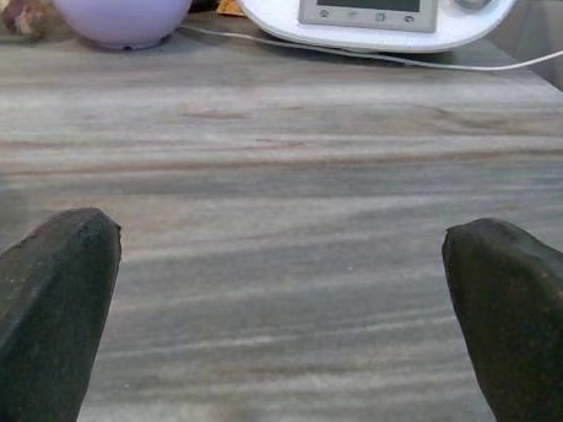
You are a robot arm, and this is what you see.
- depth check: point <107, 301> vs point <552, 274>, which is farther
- point <107, 301>
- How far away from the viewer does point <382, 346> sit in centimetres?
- 17.5 centimetres
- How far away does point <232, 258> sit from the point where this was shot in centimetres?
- 21.0 centimetres
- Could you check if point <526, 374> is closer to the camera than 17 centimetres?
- yes
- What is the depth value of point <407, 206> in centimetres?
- 25.1 centimetres
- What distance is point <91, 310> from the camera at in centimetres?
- 8.4 centimetres
